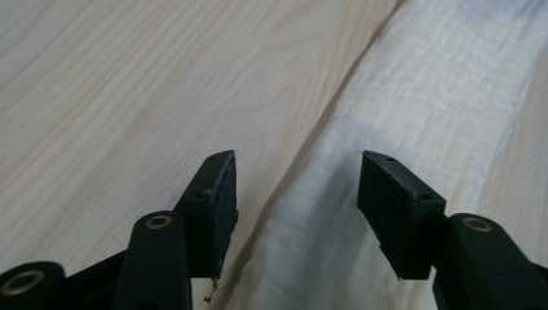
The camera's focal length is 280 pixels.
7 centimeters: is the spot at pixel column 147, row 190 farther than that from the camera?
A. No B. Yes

B.

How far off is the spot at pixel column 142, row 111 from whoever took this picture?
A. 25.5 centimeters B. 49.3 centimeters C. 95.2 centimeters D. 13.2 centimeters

D.

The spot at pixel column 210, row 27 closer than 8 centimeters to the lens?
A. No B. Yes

A.

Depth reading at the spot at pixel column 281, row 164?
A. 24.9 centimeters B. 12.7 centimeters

B.

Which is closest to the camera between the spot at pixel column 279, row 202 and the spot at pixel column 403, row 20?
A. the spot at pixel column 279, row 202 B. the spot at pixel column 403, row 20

A.

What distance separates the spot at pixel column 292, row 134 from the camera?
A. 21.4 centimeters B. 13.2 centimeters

B.

